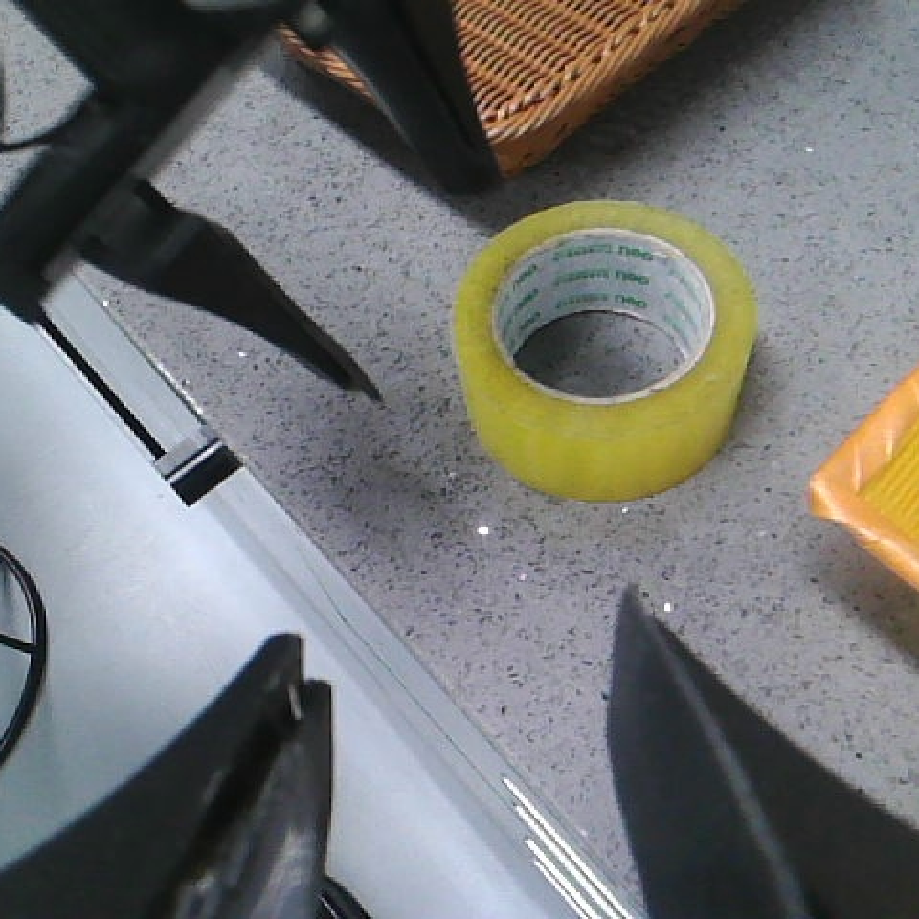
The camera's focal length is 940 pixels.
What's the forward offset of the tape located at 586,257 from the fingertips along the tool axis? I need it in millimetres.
281 millimetres
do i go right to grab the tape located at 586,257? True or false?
True
